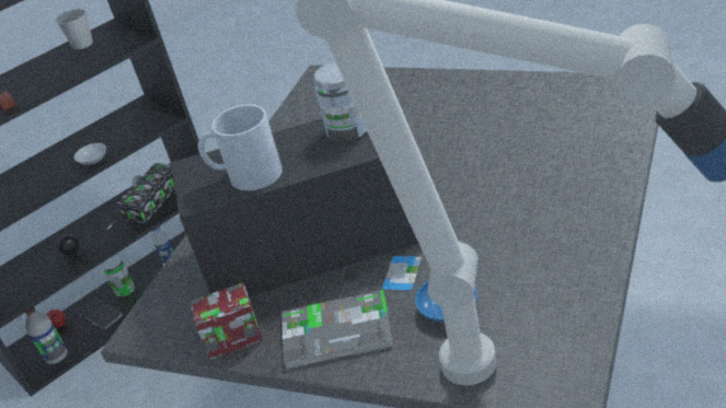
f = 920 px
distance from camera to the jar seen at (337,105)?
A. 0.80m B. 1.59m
B
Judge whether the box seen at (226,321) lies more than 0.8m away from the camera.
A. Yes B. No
A
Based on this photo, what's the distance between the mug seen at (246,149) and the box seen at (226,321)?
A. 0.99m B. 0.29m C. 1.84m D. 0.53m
B
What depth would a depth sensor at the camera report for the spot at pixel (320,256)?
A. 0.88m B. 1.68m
B
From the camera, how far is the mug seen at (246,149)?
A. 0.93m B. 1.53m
B
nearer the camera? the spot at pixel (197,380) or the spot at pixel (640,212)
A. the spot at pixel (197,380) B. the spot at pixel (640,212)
B
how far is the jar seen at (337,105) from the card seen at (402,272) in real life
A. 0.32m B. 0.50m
A
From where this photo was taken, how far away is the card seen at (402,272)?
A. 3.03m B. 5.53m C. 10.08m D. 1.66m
D
